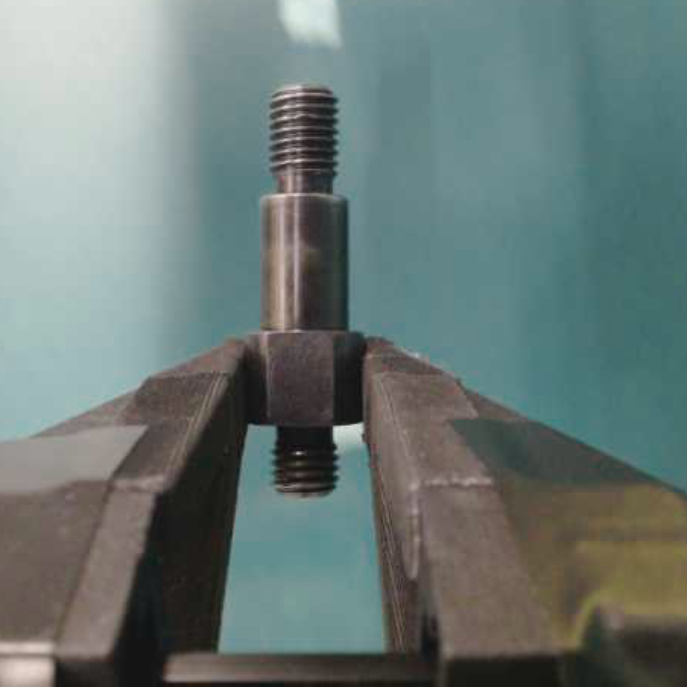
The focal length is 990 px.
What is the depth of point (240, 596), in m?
0.200
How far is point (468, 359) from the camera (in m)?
0.211
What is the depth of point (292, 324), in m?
0.156
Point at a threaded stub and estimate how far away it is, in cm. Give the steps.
Location: (300, 108)
Endpoints: (303, 85), (303, 172)
Size in the image = 172 − 85 = 87 px
Real size ≈ 1.3 cm
Distance from the camera = focal length × real size / size in the image = 990 × 1.3 / 87 = 14.8 cm
